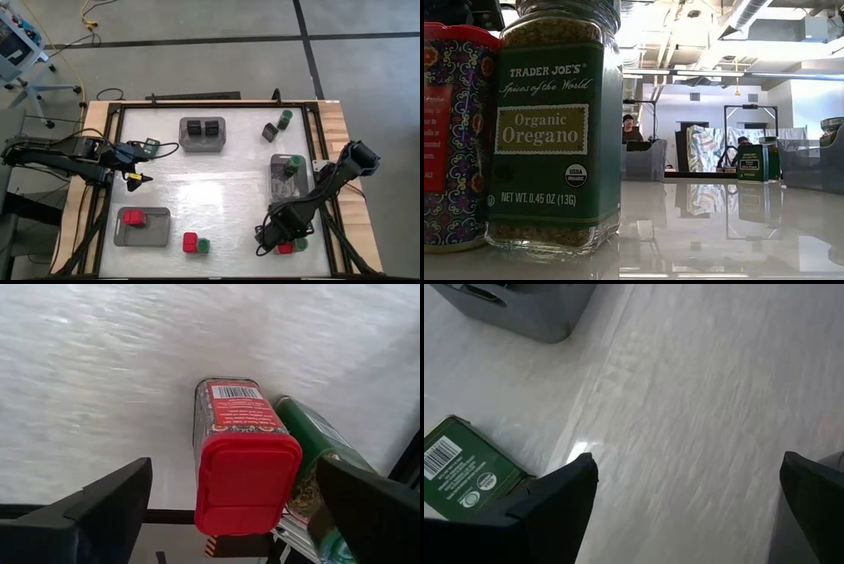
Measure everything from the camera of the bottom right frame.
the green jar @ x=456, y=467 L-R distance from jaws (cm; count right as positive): -18
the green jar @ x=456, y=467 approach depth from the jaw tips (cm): 9
